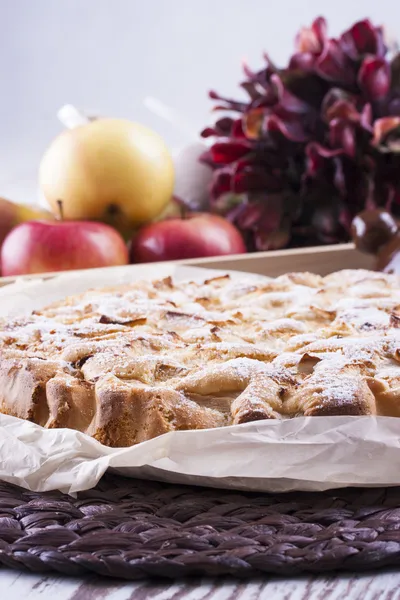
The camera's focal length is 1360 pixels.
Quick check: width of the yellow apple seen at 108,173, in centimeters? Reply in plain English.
Something like 8.0 centimetres.
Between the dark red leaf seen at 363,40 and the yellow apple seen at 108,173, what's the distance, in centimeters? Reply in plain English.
roughly 19.8 centimetres
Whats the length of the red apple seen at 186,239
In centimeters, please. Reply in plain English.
around 6.4 centimetres
